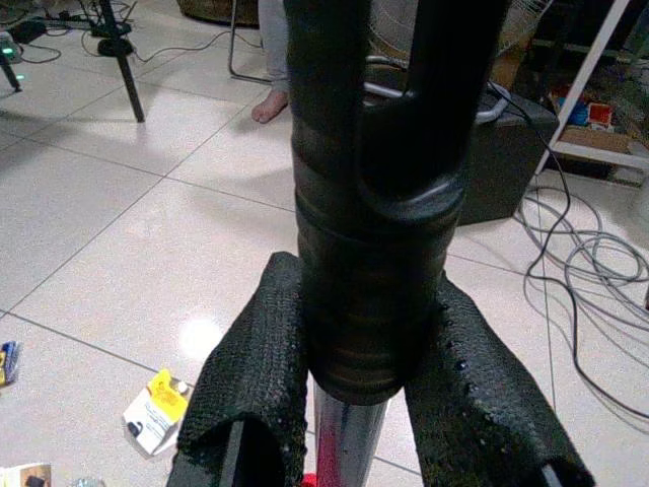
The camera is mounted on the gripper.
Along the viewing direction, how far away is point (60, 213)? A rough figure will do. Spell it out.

one hundred eight centimetres

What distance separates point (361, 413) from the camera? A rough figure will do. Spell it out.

ten centimetres

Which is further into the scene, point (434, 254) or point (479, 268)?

point (479, 268)

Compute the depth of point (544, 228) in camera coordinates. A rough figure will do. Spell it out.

one hundred fourteen centimetres

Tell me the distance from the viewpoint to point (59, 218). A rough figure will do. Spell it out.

one hundred six centimetres

